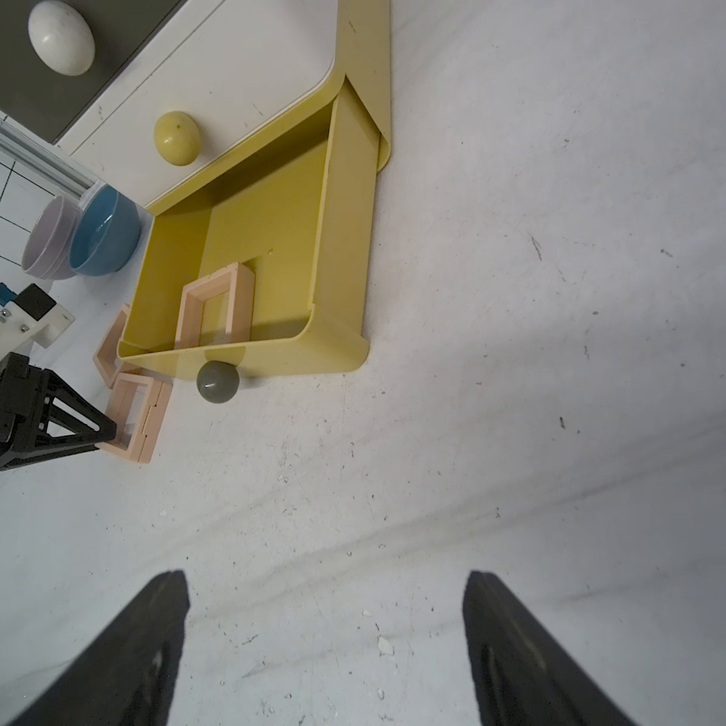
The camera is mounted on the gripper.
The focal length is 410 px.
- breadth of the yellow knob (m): 0.028
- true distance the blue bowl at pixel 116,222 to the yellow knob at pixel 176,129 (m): 0.281
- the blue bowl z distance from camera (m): 0.480
